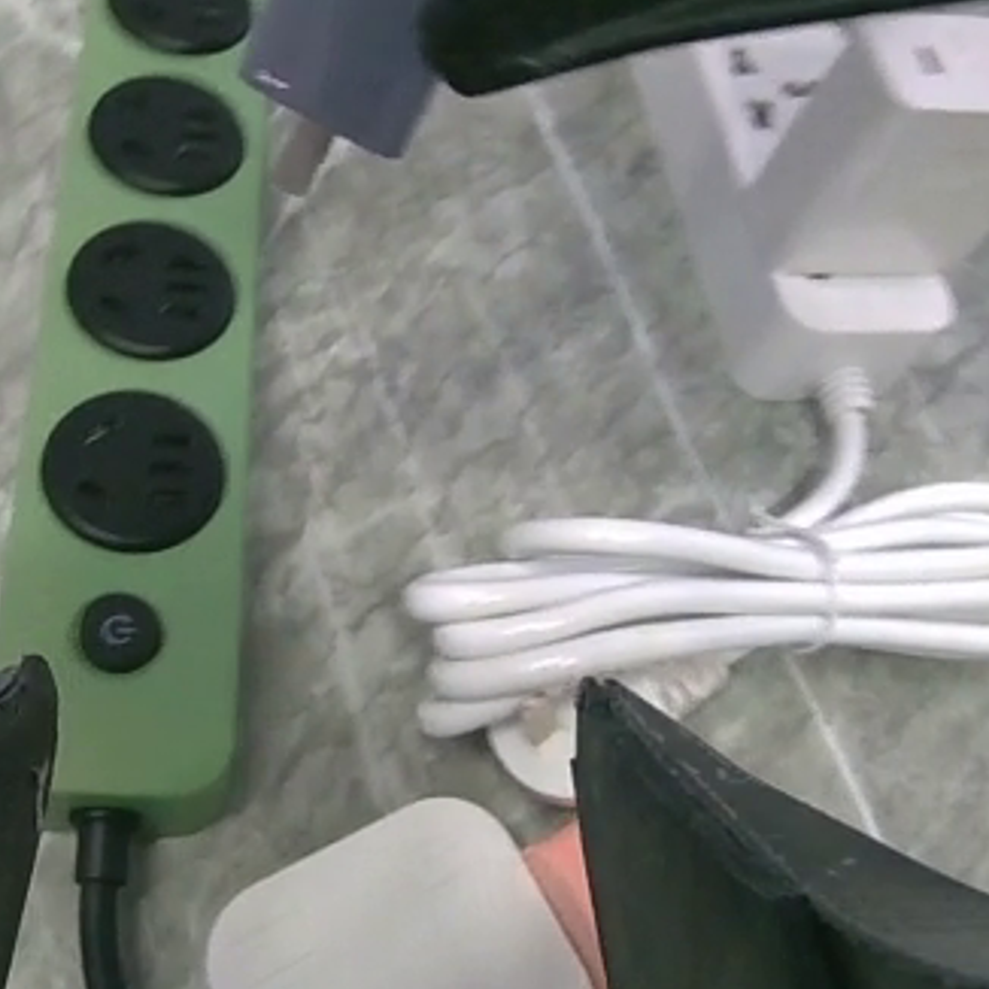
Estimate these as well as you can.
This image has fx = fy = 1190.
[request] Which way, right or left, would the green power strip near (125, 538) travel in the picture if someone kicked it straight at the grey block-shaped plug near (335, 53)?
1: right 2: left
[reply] 1
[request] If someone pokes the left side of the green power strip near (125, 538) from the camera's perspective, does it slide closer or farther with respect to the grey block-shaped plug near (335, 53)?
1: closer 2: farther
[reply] 1
